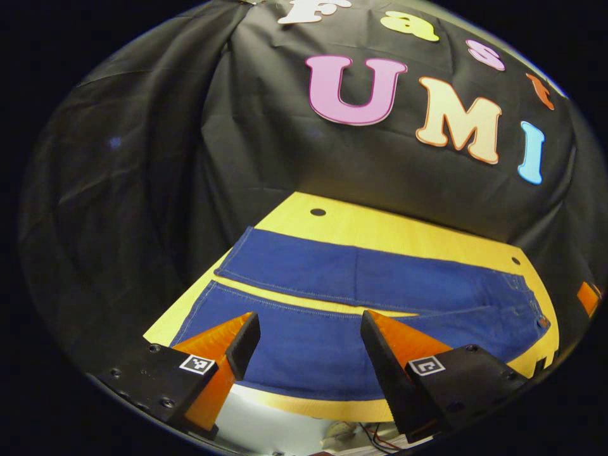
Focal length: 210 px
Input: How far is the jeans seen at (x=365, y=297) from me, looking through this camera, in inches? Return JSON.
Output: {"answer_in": 13.8}
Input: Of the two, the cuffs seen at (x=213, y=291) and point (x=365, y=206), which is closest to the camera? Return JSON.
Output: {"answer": "cuffs seen at (x=213, y=291)"}
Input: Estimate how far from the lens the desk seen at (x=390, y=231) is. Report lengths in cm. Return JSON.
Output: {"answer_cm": 57.2}
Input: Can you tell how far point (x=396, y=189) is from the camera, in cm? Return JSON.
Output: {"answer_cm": 61.1}
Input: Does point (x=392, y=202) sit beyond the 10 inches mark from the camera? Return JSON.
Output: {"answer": true}
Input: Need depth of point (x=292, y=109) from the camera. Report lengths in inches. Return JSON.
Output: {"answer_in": 22.1}
